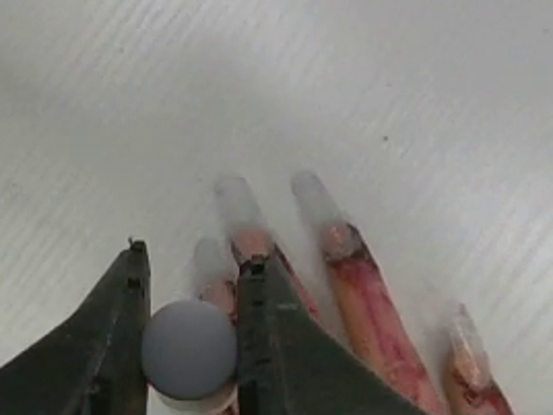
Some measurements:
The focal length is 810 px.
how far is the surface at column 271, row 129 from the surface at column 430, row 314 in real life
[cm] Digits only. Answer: 7.3
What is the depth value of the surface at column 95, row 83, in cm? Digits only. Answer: 22.7
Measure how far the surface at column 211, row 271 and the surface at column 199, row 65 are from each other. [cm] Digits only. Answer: 6.0
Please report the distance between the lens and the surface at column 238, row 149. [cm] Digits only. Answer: 23.3
